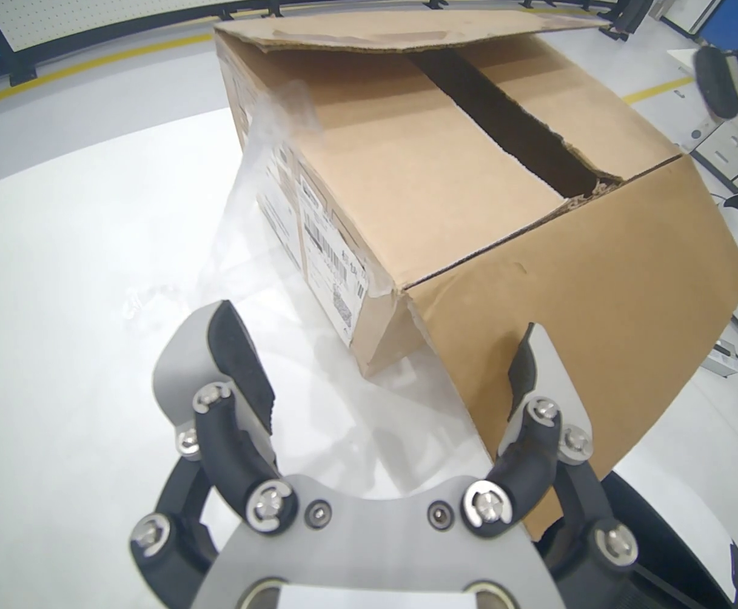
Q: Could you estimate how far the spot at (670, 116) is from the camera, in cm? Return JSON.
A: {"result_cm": 225.5}
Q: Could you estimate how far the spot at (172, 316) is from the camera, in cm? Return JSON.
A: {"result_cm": 26.4}
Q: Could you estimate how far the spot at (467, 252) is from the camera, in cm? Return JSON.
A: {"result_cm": 13.0}
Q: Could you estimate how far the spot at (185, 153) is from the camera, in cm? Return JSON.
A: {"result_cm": 35.4}
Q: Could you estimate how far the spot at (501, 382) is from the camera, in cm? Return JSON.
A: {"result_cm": 11.7}
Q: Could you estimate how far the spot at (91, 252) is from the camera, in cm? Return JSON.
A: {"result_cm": 28.1}
